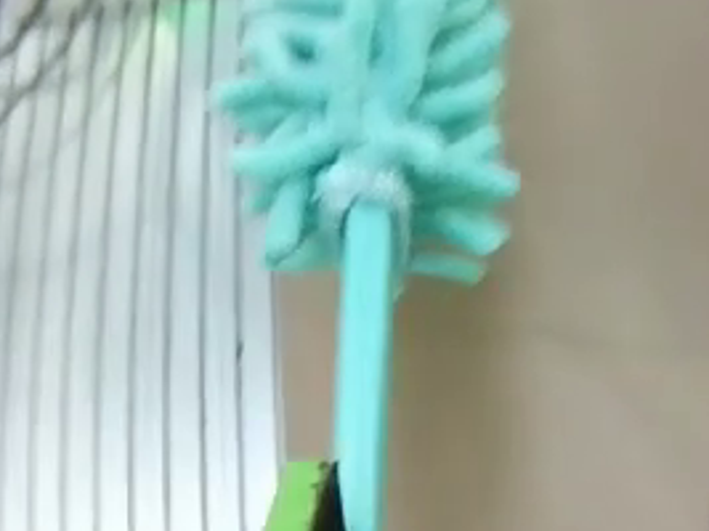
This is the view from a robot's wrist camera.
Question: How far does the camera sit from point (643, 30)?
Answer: 24 inches

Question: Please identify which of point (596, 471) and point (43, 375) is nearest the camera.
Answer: point (596, 471)

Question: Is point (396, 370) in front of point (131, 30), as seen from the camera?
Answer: yes

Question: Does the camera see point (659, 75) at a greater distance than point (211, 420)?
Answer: no

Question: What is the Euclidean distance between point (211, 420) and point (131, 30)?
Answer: 15 inches

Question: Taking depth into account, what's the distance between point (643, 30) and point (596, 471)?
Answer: 11 inches

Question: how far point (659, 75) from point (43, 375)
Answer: 21 inches

